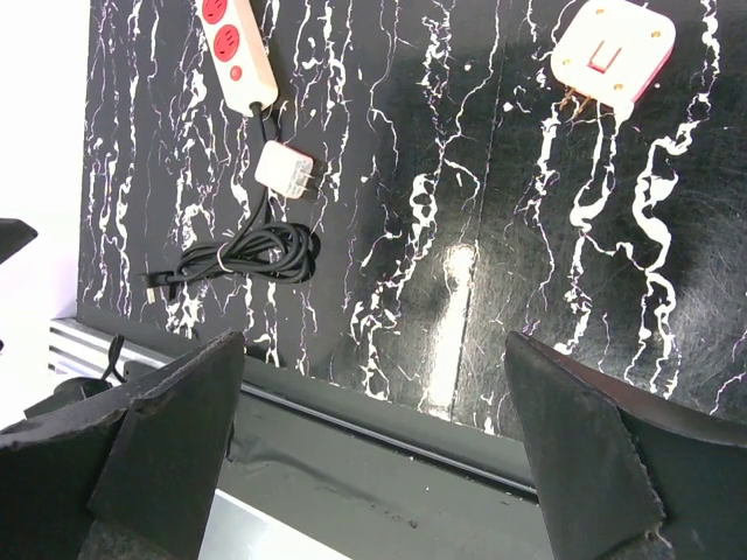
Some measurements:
**Question:** If the image is rotated 180 degrees, which side of the white plug does the pink-edged white adapter end up on: left or right?
**Answer:** left

**Question:** If you scanned the image starting at its left edge, which would you reach last, the pink-edged white adapter or the white plug?
**Answer:** the pink-edged white adapter

**Question:** When a scanner sweeps this picture from top to bottom, does it reach the pink-edged white adapter earlier than the white plug?
**Answer:** yes

